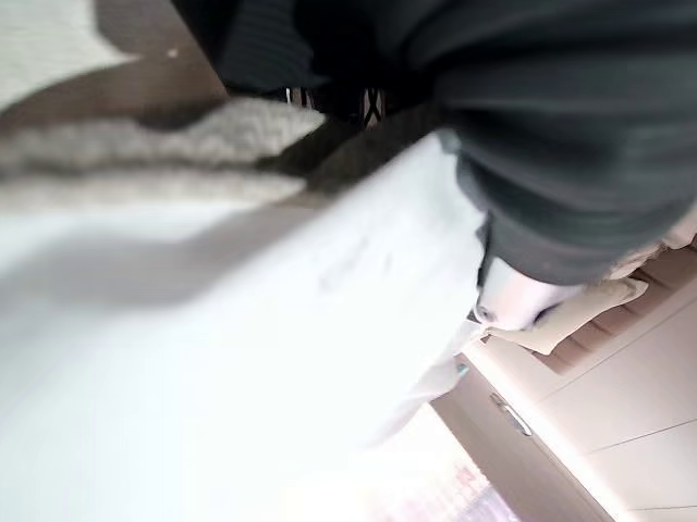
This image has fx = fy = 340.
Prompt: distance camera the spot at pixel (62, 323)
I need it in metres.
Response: About 0.063 m.

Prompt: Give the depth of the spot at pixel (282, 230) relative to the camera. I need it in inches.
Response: Roughly 3.3 in.

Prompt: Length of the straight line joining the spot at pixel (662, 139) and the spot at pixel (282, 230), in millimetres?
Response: My estimate is 101 mm.

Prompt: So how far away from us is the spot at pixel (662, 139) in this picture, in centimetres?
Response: Roughly 8.9 cm from the viewpoint.

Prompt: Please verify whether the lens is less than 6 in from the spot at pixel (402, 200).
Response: Yep.

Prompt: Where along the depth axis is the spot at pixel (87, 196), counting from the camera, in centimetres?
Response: 9.5 cm from the camera.

